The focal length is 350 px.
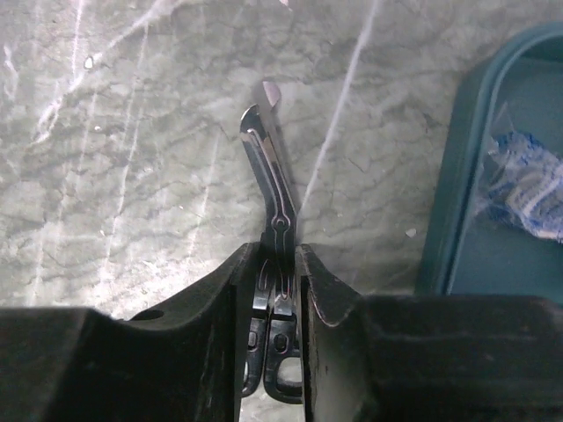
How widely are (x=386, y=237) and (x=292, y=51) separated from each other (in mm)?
87

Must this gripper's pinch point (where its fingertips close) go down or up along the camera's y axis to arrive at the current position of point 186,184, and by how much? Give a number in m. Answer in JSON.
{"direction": "up", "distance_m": 0.027}

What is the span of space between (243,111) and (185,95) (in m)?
0.02

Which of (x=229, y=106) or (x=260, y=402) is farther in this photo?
(x=260, y=402)

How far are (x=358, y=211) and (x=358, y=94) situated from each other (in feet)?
0.16

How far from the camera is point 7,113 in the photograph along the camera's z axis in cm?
13.8

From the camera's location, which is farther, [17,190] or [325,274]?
[17,190]

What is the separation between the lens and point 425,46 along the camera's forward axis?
13.3cm

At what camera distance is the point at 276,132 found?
0.14 metres

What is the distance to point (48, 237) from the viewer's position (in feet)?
0.49

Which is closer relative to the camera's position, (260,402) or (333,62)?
(333,62)

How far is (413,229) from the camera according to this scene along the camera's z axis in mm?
151

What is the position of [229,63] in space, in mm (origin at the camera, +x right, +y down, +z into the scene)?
(-23, -56, 134)

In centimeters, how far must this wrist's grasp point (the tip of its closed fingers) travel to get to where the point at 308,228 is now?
1.4

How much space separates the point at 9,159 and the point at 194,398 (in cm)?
13.9

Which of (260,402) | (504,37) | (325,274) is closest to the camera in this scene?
(325,274)

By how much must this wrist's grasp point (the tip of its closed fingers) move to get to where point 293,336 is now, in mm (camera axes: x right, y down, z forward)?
(5, 41, 7)

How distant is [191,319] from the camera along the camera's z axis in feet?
0.22

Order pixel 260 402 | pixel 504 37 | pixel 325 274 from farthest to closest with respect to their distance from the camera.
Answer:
pixel 260 402
pixel 504 37
pixel 325 274

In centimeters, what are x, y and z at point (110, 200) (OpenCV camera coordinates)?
(-7.6, -0.3, 14.7)

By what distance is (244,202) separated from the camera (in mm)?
148

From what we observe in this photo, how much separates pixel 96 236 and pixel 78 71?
6.8 centimetres

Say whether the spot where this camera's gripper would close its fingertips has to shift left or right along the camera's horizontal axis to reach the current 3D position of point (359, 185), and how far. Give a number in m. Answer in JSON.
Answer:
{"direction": "right", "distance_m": 0.033}

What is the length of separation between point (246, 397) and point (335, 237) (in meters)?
0.09

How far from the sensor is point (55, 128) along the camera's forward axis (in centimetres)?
14.0

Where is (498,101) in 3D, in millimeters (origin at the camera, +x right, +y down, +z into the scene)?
(83, -42, 136)

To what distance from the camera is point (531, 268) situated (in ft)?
0.50
